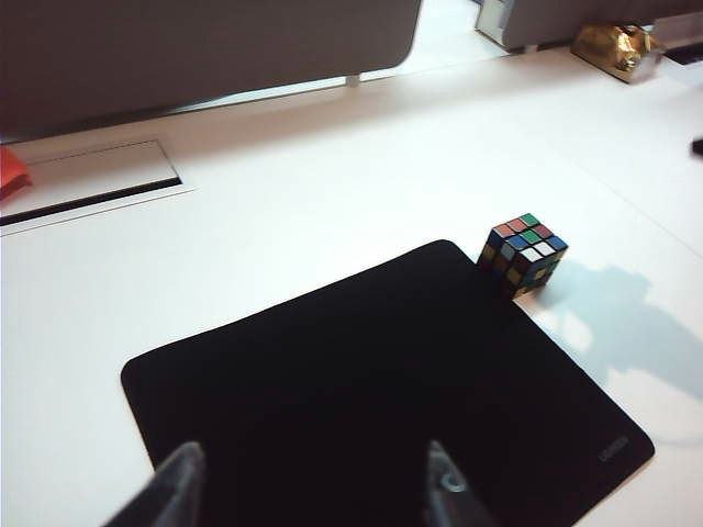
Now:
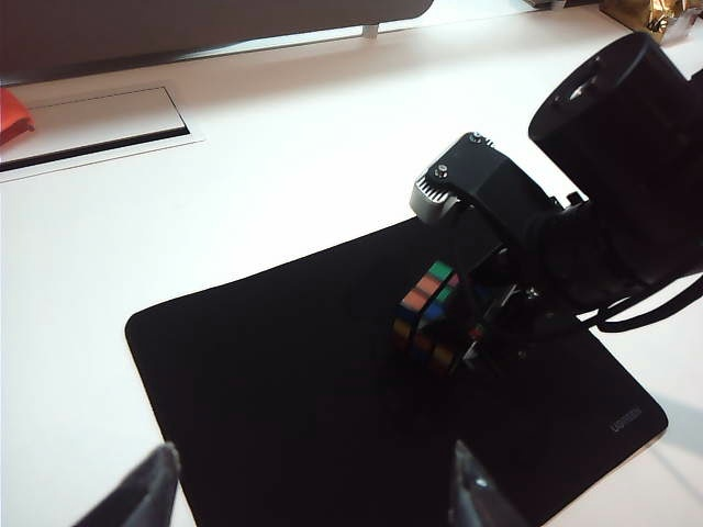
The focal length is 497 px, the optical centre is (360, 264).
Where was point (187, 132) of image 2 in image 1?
[180, 182]
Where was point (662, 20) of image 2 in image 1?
[630, 60]
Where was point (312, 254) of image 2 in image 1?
[302, 294]
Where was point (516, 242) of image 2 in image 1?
moved
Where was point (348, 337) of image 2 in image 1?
[339, 375]
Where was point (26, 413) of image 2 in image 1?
[25, 461]
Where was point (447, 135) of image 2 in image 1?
[429, 176]
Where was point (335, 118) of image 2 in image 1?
[322, 163]
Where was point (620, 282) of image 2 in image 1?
moved
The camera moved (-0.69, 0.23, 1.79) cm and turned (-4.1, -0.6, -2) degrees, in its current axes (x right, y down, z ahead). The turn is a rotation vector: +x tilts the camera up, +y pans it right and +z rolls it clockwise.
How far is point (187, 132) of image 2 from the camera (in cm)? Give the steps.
Match in image 1: (180, 182)
Lens distortion: small
Without the rotation = (180, 182) rotated by (4.1, 0.6, 2) degrees = (187, 139)
Parallax in y = 139 - 132 = 7 px, too small to triangulate
Estimated depth ~ 55.3 cm
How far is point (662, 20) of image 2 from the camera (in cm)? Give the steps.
Match in image 1: (630, 60)
Lens distortion: small
Without the rotation = (630, 60) rotated by (4.1, 0.6, 2) degrees = (654, 26)
Parallax in x = 654 - 662 = -8 px, too small to triangulate
Estimated depth ~ 86.1 cm
